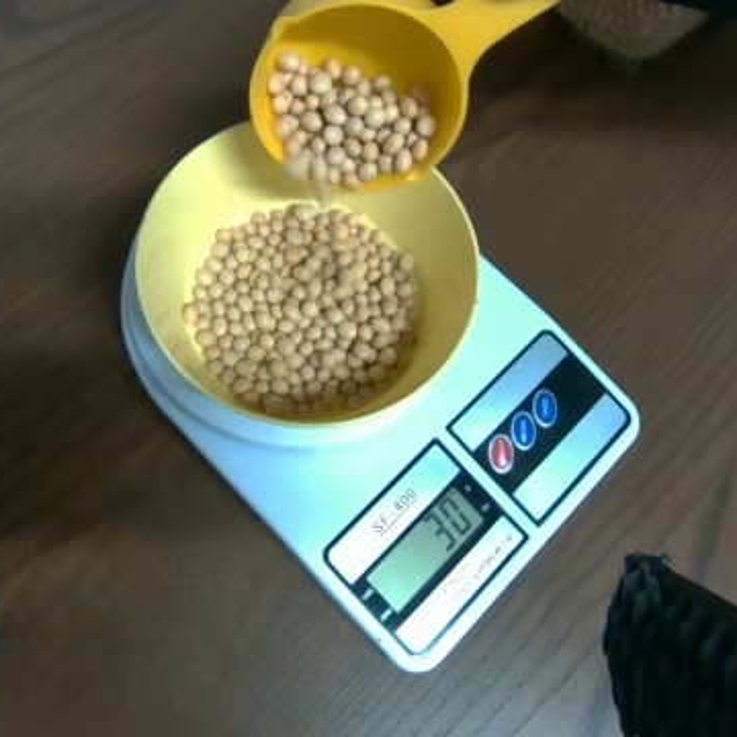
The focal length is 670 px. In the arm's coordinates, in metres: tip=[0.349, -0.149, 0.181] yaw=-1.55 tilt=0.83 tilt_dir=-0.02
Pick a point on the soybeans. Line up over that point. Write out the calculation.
Soybeans: pixel (299, 308)
Going straight down, the gripper lands at: (279, 621)
Gap right in the picture ~ 0.006 m
Gap up in the picture ~ 0.122 m
Picture right, in the arm's axes = (cos(yaw), sin(yaw)) = (cos(-1.55), sin(-1.55)) = (0.021, -1.000)
Picture up, in the arm's axes = (-sin(yaw), cos(yaw)) = (1.000, 0.021)
Move = gap right * picture right + gap up * picture up = 0.006 * (0.021, -1.000) + 0.122 * (1.000, 0.021) = (0.122, -0.003) m
Goal = tip + move = (0.349, -0.149) + (0.122, -0.003) = (0.471, -0.152) m
Distance to move = sqrt(0.122**2 + (-0.003)**2) = 0.122 m
Already lined up (within 0.02 m)? 0.122 >= 0.02, so no
